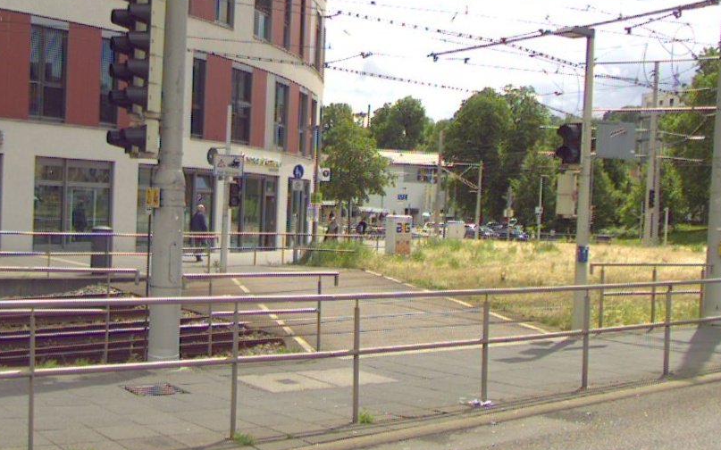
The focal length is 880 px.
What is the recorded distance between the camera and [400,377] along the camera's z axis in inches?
339

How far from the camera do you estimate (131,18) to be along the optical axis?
8648mm

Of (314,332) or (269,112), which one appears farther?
(269,112)

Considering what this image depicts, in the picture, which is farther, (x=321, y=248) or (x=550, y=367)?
(x=321, y=248)

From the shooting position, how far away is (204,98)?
30760mm

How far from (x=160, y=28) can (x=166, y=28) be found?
80 mm

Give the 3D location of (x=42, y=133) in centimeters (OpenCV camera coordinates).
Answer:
(-923, -260, 2445)

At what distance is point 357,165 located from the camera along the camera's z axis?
57089mm

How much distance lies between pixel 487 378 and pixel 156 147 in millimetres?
3883

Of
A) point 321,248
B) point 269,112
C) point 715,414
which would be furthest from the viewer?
point 269,112

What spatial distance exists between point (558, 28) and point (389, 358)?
540cm

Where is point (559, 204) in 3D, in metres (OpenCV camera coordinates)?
(2.65, -0.28, 13.09)

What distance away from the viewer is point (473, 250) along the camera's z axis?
30211 millimetres

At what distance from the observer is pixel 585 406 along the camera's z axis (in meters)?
7.70

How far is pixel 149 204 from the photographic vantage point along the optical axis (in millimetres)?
8832

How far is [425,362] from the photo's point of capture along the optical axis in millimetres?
9592

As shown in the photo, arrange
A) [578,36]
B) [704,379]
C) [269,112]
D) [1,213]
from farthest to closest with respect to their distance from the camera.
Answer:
[269,112], [1,213], [578,36], [704,379]

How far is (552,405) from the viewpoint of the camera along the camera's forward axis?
7717 mm

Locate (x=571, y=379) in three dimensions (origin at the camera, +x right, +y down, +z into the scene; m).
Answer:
(1.88, 1.39, 8.79)

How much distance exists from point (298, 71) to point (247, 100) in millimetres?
6133

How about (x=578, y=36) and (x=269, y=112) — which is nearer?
(x=578, y=36)

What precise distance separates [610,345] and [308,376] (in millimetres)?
4437

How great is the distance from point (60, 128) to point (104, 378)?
18.7m
